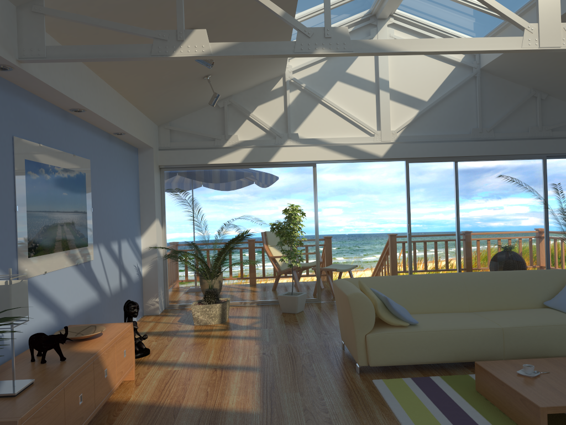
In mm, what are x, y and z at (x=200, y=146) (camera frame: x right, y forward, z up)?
(-1154, 6843, 914)

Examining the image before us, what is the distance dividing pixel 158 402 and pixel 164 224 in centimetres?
372

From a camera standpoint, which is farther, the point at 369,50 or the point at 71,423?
the point at 369,50

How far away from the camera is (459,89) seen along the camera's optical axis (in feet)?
23.2

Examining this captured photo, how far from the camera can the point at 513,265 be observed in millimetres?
7070

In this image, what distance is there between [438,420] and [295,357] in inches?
64.0

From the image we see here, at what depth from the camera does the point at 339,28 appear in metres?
2.95

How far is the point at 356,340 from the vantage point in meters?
3.85

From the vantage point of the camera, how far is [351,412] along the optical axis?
10.3 feet

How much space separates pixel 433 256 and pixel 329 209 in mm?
6668

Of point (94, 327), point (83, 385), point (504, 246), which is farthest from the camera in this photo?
point (504, 246)

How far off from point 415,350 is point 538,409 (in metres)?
1.23

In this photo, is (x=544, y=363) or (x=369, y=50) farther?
(x=544, y=363)

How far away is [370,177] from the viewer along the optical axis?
1355 centimetres

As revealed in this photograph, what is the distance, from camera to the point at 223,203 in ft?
22.7

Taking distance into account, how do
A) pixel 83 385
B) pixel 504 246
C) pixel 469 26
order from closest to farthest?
pixel 83 385
pixel 469 26
pixel 504 246

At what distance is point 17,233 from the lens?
3.18 meters

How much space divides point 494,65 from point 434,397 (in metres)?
5.12

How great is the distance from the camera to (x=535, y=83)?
688 centimetres

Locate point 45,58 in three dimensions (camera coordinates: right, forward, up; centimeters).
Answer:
(-140, 288, 90)

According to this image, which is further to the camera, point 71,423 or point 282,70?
point 282,70

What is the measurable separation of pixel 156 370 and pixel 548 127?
624 cm

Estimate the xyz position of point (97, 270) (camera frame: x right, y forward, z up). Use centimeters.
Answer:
(-178, 470, -56)
